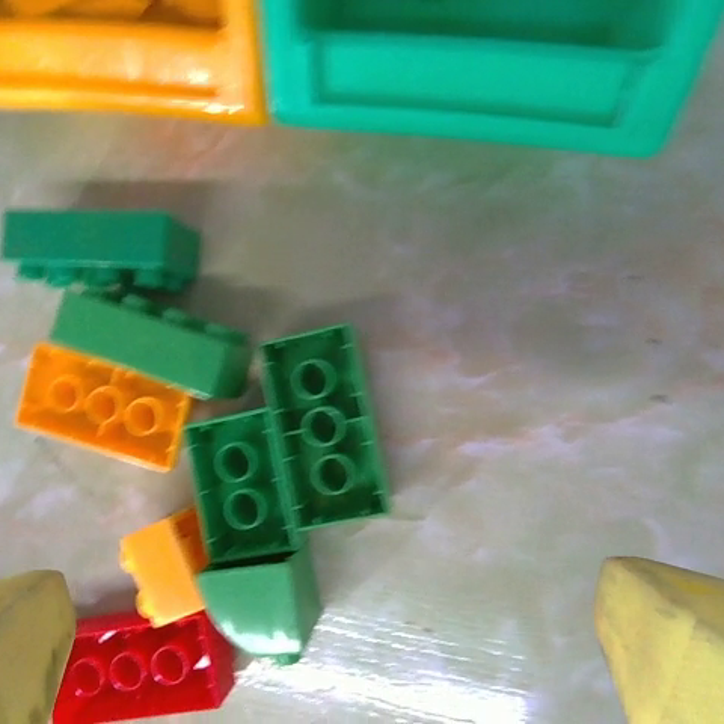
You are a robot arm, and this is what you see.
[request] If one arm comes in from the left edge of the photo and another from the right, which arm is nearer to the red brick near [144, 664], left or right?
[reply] left
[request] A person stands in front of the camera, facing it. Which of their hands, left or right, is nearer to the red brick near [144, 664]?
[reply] right
